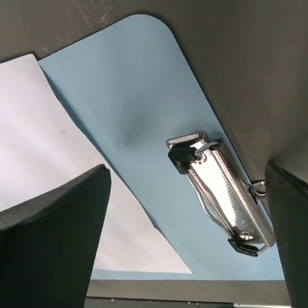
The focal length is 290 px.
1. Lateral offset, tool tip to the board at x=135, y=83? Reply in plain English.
The left-right offset of the board at x=135, y=83 with respect to the end effector is 0.023 m to the left.
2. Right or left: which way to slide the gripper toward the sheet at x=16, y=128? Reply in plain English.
Horizontally, the sheet at x=16, y=128 is offset from the gripper to the left.
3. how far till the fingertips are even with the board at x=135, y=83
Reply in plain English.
The forward distance from the fingertips along the gripper's axis to the board at x=135, y=83 is 0.021 m.
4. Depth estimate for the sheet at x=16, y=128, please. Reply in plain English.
The distance between the camera and the sheet at x=16, y=128 comes out to 0.169 m.
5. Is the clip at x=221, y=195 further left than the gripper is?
No.
